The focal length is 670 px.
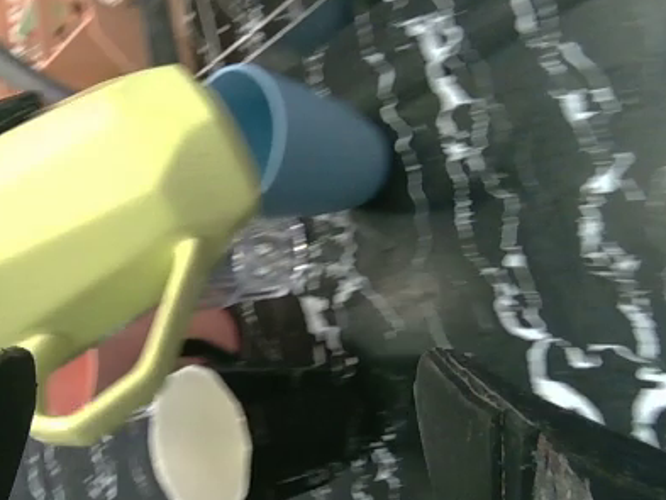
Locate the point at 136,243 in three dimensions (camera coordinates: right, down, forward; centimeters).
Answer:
(-6.1, -0.2, 20.1)

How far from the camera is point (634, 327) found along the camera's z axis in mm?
314

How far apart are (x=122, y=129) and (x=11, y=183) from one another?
37 millimetres

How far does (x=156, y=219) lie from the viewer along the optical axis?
7.96 inches

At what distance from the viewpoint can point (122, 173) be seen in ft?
0.651

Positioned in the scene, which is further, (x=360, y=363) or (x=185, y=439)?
(x=360, y=363)

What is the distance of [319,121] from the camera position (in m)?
0.348

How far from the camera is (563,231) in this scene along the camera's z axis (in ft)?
1.105

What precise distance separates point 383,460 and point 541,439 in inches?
12.75

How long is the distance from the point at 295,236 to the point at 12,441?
33.2 cm

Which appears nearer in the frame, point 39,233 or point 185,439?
point 39,233

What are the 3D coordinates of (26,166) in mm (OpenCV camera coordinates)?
(-92, -25, 193)

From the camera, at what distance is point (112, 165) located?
198 mm

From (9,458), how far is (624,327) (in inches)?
10.84

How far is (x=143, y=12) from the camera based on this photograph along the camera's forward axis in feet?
1.537

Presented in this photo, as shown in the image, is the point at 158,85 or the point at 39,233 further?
the point at 158,85

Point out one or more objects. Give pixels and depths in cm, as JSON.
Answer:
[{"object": "light blue tumbler", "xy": [312, 143], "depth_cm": 33.8}]

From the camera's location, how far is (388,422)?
1.311 ft
